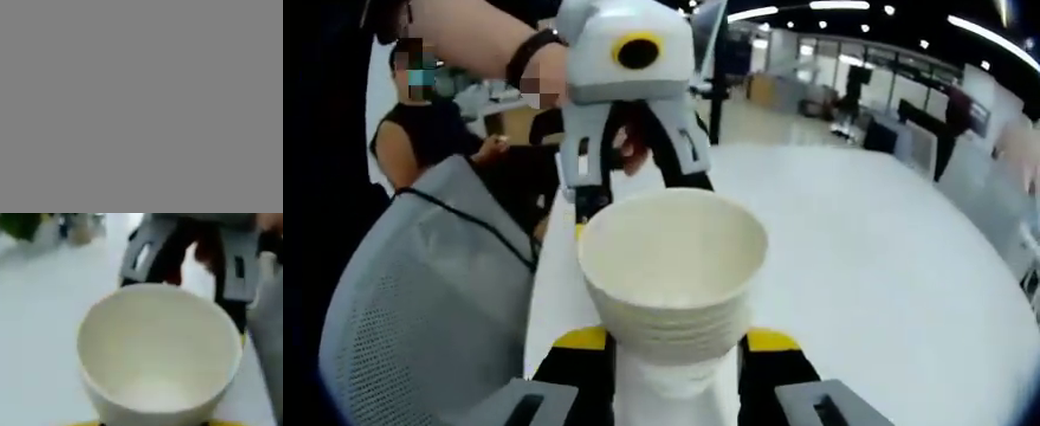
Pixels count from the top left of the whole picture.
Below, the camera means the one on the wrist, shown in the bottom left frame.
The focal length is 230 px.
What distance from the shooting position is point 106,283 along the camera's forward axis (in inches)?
18.57

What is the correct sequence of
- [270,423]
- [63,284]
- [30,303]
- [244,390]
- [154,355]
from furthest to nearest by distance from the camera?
[63,284], [30,303], [244,390], [270,423], [154,355]

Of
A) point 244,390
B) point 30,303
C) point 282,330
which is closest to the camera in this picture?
point 244,390

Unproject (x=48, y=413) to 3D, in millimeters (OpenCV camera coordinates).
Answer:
(-107, 107, 225)

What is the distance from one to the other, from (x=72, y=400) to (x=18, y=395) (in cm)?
7.5

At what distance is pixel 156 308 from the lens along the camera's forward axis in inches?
4.80

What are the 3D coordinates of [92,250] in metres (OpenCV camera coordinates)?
(-0.149, -0.211, 0.657)

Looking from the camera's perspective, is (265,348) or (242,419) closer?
(242,419)

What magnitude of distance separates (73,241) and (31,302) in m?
0.379

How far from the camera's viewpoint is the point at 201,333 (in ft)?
0.373

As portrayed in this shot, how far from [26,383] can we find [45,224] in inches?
22.33

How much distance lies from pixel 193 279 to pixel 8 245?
2.687 ft

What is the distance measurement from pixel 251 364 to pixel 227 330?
0.213m

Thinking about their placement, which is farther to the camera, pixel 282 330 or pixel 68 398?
pixel 282 330

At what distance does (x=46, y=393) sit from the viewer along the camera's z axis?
0.247 meters

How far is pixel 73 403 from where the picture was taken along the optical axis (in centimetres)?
23.9

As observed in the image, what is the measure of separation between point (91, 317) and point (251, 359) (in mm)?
255

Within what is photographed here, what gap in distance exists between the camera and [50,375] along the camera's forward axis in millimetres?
271

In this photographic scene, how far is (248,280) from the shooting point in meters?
0.139

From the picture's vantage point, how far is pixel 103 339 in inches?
4.47

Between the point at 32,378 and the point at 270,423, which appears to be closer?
the point at 270,423

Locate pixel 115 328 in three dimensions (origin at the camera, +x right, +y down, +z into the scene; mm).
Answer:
(-14, 4, 118)

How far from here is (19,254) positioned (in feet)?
2.262
